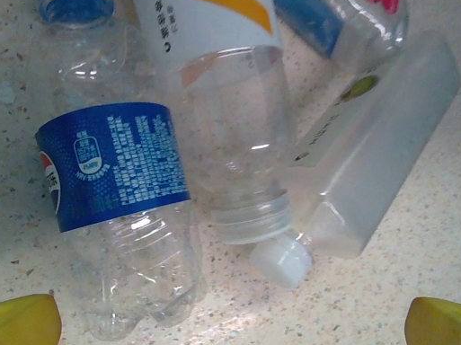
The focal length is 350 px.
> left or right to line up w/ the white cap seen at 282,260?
right
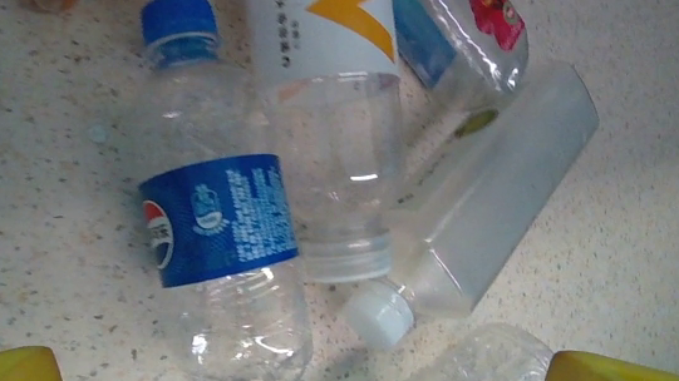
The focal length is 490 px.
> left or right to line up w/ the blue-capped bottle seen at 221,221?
left
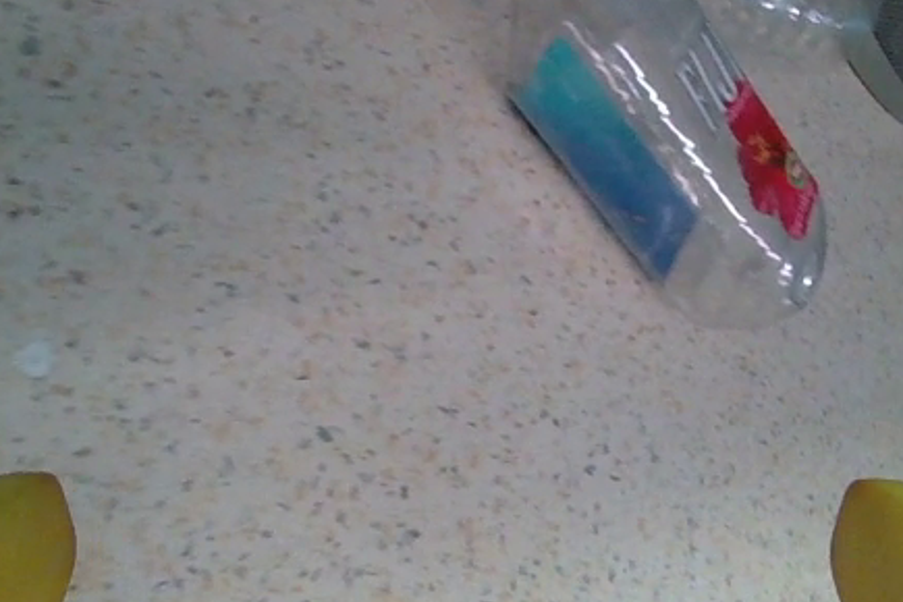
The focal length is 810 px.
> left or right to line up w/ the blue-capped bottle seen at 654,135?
right
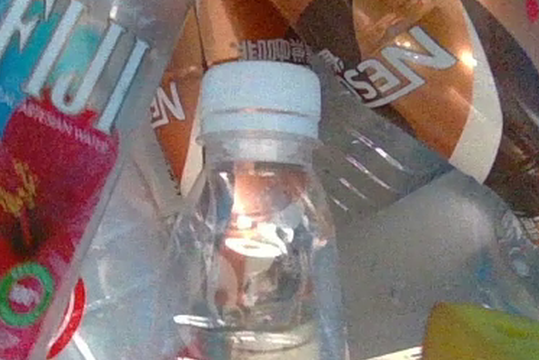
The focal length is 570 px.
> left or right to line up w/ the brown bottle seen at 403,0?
right
